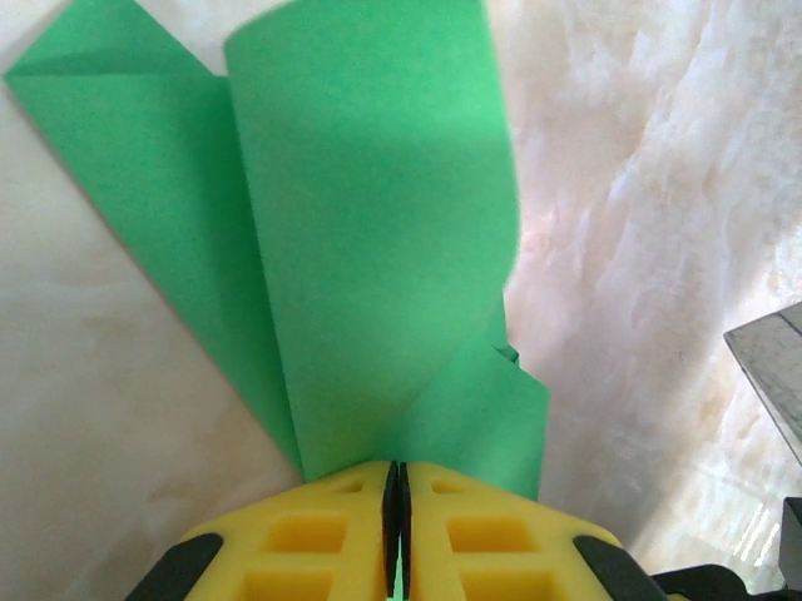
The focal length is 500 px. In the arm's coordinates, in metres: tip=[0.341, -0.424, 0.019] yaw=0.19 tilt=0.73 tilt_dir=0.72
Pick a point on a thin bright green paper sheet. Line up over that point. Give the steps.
Thin bright green paper sheet: at (332, 180)
Where the gripper would land: (389, 480)
Error right in the image ≈ -0.017 m
Error up in the image ≈ 0.054 m
Image right, in the arm's axes = (cos(yaw), sin(yaw)) = (cos(0.19), sin(0.19)) = (0.982, 0.189)
Image up, in the arm's axes = (-sin(yaw), cos(yaw)) = (-0.189, 0.982)
Move = error right * image right + error up * image up = -0.017 * (0.982, 0.189) + 0.054 * (-0.189, 0.982) = (-0.027, 0.050) m
New position = tip + move = (0.341, -0.424) + (-0.027, 0.050) = (0.314, -0.374) m
Distance to move = sqrt((-0.027)^2 + 0.050^2) = 0.057 m
Already lined up (within 0.02 m)? 0.057 >= 0.02, so no
